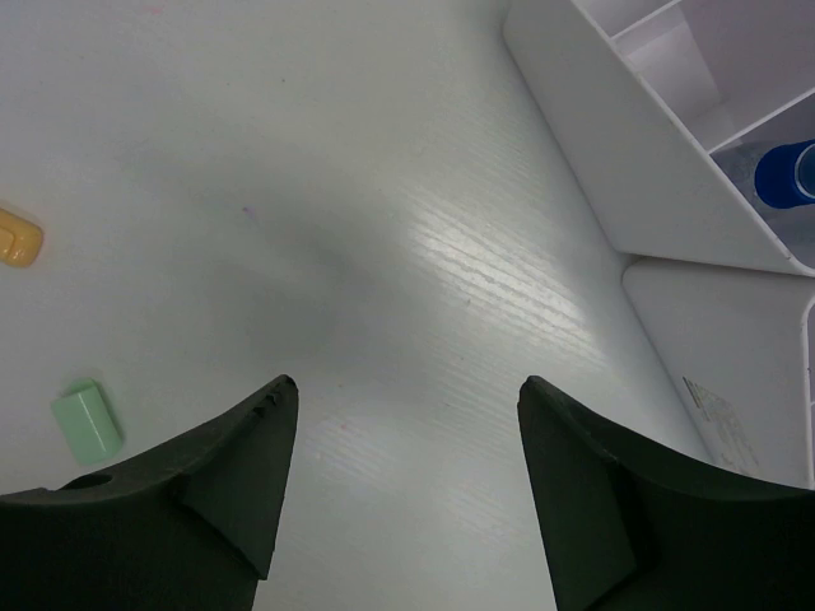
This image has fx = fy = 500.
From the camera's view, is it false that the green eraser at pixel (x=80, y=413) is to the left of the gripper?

no

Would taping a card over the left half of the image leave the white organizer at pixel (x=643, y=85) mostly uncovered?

yes

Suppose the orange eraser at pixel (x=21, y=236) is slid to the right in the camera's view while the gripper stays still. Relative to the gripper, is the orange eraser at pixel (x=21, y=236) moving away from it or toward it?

toward it

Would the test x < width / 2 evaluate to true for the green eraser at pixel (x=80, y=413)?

yes

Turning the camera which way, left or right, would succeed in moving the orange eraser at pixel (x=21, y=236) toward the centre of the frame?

left

